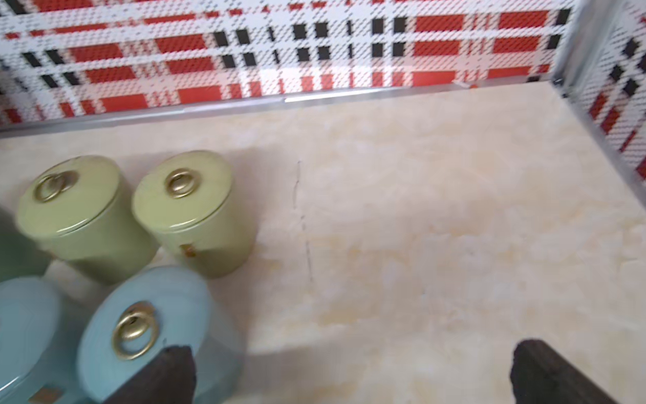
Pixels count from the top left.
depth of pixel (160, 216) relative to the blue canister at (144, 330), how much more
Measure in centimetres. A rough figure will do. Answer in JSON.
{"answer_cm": 6}
